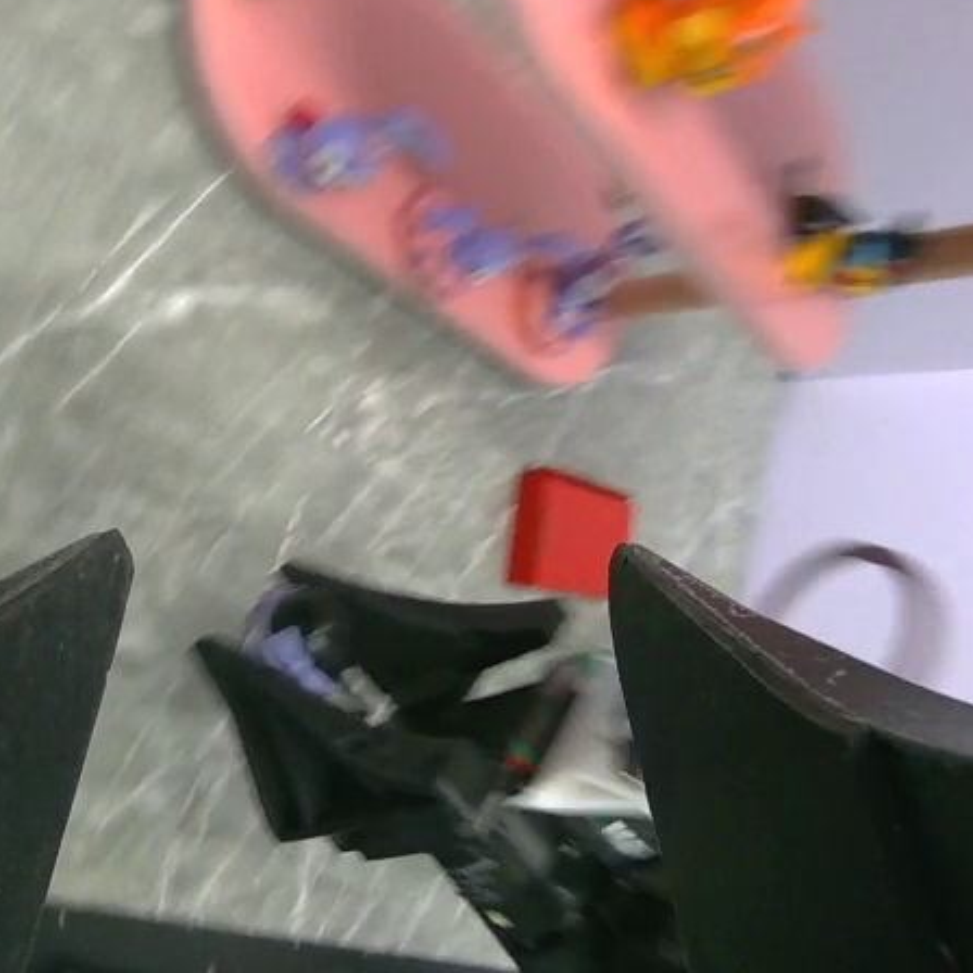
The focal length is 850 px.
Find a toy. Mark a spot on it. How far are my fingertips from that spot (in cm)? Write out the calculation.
Where the fingertips would meet: at (364, 558), depth ≈ 14.9 cm
Toy: at (717, 38), depth ≈ 28.7 cm
Forward = object depth - fingertip depth = 28.7 - 14.9 = 13.8 cm
Right of the fingertips ≈ 11.5 cm
Down from the fingertips ≈ -16.0 cm
Straight-line distance = √(forward² + right² + down²) = √(13.8² + 11.5² + (-16.0)²) = 24.1 cm
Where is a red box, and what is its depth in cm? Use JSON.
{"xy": [572, 517], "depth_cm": 61.0}
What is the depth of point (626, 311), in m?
0.631
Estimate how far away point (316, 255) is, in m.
0.472
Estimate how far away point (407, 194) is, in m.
0.484
